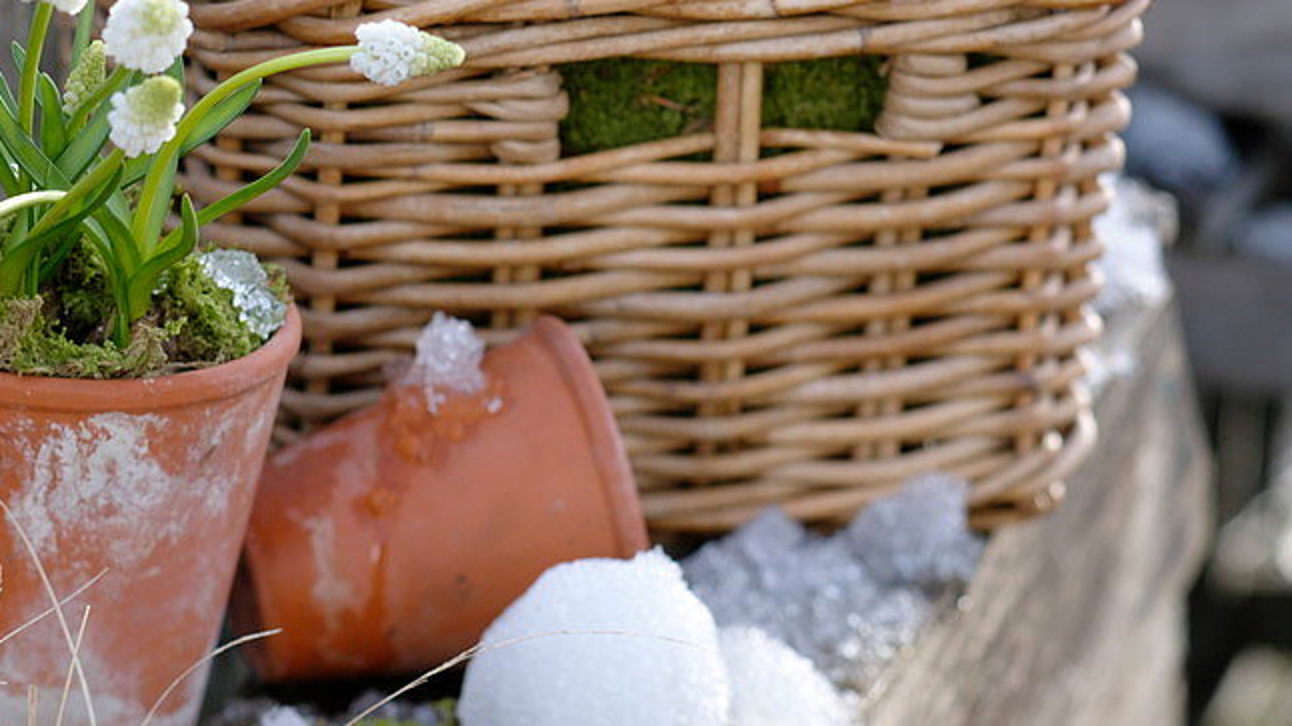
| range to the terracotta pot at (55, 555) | 29.7 inches. |
